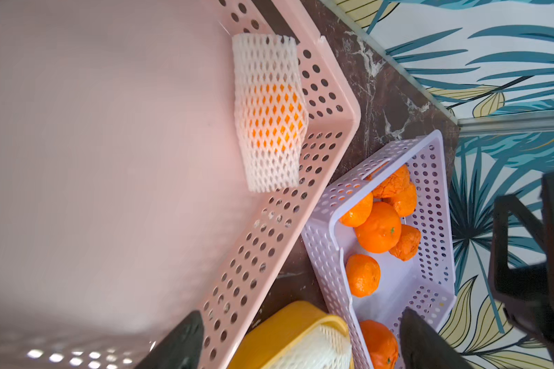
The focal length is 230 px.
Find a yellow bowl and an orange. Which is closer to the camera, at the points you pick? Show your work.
Yellow bowl: pixel (279, 333), depth ≈ 26.1 cm
Orange: pixel (379, 233), depth ≈ 34.0 cm
Depths: 26.1 < 34.0
Answer: yellow bowl
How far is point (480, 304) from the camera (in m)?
0.56
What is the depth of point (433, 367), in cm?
7.1
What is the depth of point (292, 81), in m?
0.21
